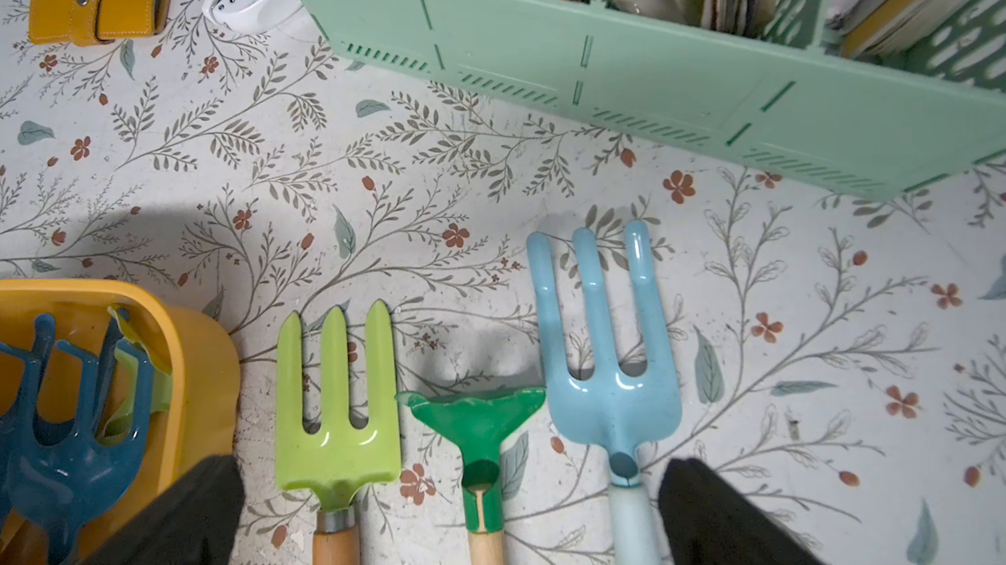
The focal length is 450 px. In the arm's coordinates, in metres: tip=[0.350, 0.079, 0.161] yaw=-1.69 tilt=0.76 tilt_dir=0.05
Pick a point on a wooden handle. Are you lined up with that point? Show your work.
Wooden handle: at (486, 542)
Going straight down, the gripper lands at: (502, 413)
Error right in the image ≈ -0.008 m
Error up in the image ≈ -0.053 m
Image right, in the arm's axes = (cos(yaw), sin(yaw)) = (cos(-1.69), sin(-1.69)) = (-0.119, -0.993)
Image up, in the arm's axes = (-sin(yaw), cos(yaw)) = (0.993, -0.119)
Move = error right × image right + error up × image up = -0.008 × (-0.119, -0.993) + (-0.053) × (0.993, -0.119) = (-0.052, 0.014) m
Target = tip + move = (0.350, 0.079) + (-0.052, 0.014) = (0.298, 0.093) m
Length of the move = √((-0.052)² + 0.014²) = 0.054 m
Lined up (within 0.02 m)? 0.054 ≥ 0.02, so no
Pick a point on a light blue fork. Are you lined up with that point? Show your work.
Light blue fork: at (615, 409)
Going straight down, the gripper lands at: (502, 413)
Error right in the image ≈ 0.057 m
Error up in the image ≈ 0.004 m
Image right, in the arm's axes = (cos(yaw), sin(yaw)) = (cos(-1.69), sin(-1.69)) = (-0.119, -0.993)
Image up, in the arm's axes = (-sin(yaw), cos(yaw)) = (0.993, -0.119)
Move = error right × image right + error up × image up = 0.057 × (-0.119, -0.993) + 0.004 × (0.993, -0.119) = (-0.003, -0.057) m
Target = tip + move = (0.350, 0.079) + (-0.003, -0.057) = (0.347, 0.022) m
Length of the move = √((-0.003)² + (-0.057)²) = 0.057 m
Lined up (within 0.02 m)? 0.057 ≥ 0.02, so no
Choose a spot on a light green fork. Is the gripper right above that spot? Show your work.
Light green fork: at (335, 459)
Going straight down, the gripper lands at: (502, 413)
Error right in the image ≈ -0.092 m
Error up in the image ≈ -0.024 m
Image right, in the arm's axes = (cos(yaw), sin(yaw)) = (cos(-1.69), sin(-1.69)) = (-0.119, -0.993)
Image up, in the arm's axes = (-sin(yaw), cos(yaw)) = (0.993, -0.119)
Move = error right × image right + error up × image up = -0.092 × (-0.119, -0.993) + (-0.024) × (0.993, -0.119) = (-0.013, 0.094) m
Target = tip + move = (0.350, 0.079) + (-0.013, 0.094) = (0.337, 0.173) m
Length of the move = √((-0.013)² + 0.094²) = 0.095 m
Lined up (within 0.02 m)? 0.095 ≥ 0.02, so no
